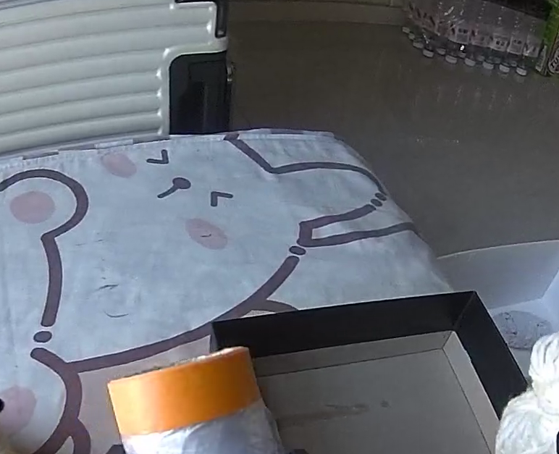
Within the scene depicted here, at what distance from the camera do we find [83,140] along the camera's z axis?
1.896ft

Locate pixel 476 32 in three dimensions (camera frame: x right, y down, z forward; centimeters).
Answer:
(54.0, -54.7, 134.6)

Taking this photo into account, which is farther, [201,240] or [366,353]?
[201,240]

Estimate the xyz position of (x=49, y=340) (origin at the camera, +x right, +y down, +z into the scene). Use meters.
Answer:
(-0.177, 0.084, 0.385)

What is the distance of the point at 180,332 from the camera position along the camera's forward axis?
406 millimetres

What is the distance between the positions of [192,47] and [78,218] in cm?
21.8

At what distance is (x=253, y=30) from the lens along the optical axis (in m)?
1.39

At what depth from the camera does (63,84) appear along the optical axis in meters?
0.53

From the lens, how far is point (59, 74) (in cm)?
51.8

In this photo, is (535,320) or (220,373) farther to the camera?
(535,320)

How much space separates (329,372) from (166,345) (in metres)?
0.12

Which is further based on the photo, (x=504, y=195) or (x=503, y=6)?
(x=503, y=6)

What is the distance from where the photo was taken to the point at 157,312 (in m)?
0.42

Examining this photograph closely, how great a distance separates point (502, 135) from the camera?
1.14 m

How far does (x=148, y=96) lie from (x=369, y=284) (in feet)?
1.02

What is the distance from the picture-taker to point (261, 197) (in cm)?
54.5

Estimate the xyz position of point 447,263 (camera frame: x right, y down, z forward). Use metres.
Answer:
(0.197, 0.036, 0.613)

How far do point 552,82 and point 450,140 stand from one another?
72.6 cm

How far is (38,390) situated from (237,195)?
0.28 m

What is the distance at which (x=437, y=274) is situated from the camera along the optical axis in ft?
1.66

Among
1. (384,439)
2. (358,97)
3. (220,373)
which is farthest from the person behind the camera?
(358,97)

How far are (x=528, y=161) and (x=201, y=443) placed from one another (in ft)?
3.66

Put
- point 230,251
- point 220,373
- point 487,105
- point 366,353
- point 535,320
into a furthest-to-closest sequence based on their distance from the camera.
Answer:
point 487,105 → point 535,320 → point 230,251 → point 366,353 → point 220,373
